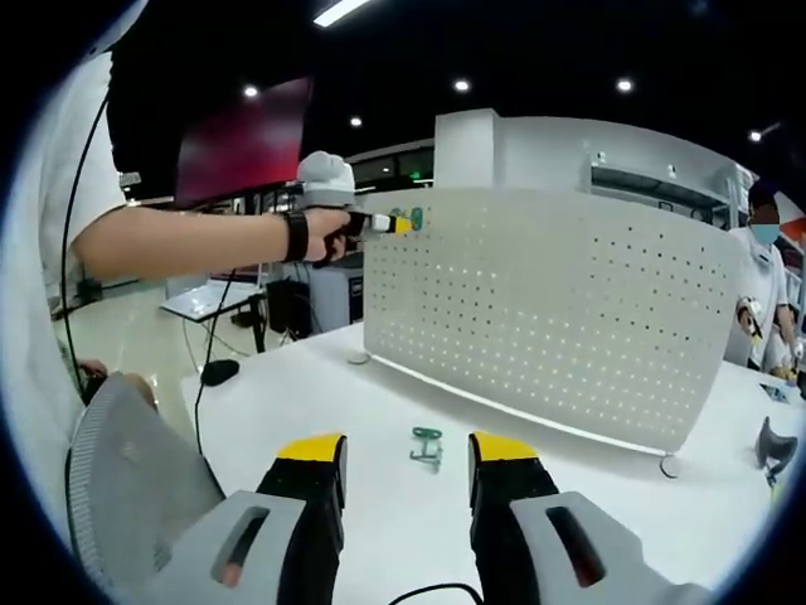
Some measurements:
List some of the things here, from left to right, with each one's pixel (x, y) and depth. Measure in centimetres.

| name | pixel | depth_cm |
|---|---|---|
| black computer mouse | [215, 372] | 43.6 |
| large monitor screen | [256, 143] | 55.3 |
| black wristband | [296, 222] | 26.1 |
| white perforated pegboard | [603, 316] | 30.6 |

